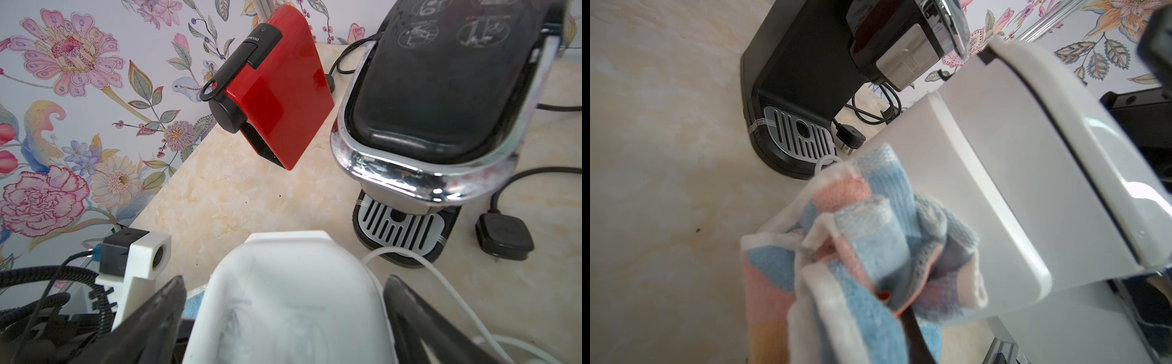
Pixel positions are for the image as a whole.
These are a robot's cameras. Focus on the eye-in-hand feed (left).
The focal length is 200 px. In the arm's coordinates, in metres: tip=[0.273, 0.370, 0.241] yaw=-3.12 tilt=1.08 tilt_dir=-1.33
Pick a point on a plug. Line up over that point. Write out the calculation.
Plug: at (503, 236)
Spot straight below the gripper: (350, 307)
Error right in the picture ~ 0.179 m
Error up in the picture ~ 0.060 m
Picture right, in the arm's axes = (cos(yaw), sin(yaw)) = (cos(-3.12), sin(-3.12)) = (-1.000, -0.022)
Picture up, in the arm's axes = (-sin(yaw), cos(yaw)) = (0.022, -1.000)
Move = error right * picture right + error up * picture up = 0.179 * (-1.000, -0.022) + 0.060 * (0.022, -1.000) = (-0.178, -0.064) m
Goal = tip + move = (0.273, 0.370) + (-0.178, -0.064) = (0.095, 0.306) m
Length of the move = sqrt((-0.178)**2 + (-0.064)**2) = 0.189 m
Lined up before moving (within 0.02 m)? 0.189 >= 0.02, so no
